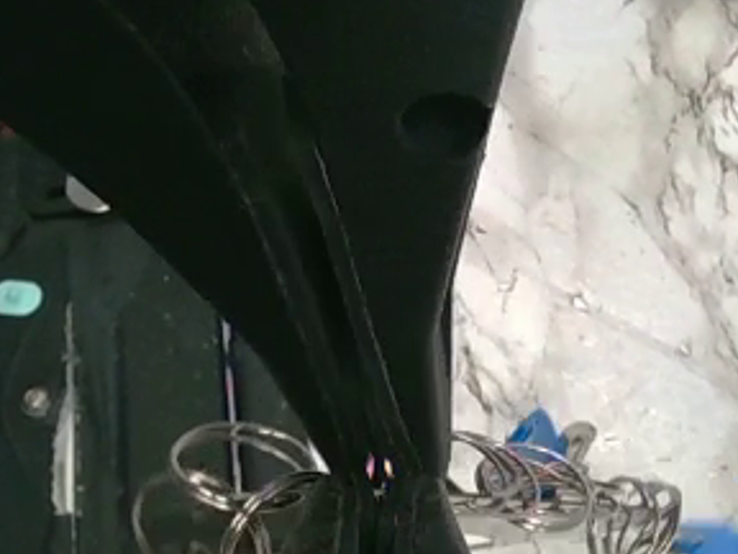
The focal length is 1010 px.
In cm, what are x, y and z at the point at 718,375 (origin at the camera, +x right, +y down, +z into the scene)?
(13.4, 3.8, 37.6)

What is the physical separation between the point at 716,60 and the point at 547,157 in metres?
0.089

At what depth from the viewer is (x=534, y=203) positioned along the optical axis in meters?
0.423

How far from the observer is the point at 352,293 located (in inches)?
4.46

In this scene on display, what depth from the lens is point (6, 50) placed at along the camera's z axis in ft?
0.254

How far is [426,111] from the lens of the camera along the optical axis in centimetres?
9.0

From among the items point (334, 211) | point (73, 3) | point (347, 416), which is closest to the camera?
point (73, 3)

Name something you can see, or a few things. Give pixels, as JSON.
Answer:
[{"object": "keyring", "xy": [234, 493]}]

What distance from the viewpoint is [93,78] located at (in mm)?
82

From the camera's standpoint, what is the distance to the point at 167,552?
1.240 feet

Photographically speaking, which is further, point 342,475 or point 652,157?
point 652,157

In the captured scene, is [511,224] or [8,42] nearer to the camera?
[8,42]

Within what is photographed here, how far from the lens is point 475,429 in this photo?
38.2cm

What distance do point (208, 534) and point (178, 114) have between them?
0.316 m

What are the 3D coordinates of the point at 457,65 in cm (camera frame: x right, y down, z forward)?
(0.7, -1.7, 8.1)

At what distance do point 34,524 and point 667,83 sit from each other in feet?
1.050

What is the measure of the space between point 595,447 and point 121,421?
0.613 feet

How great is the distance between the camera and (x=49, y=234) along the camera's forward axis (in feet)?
1.470
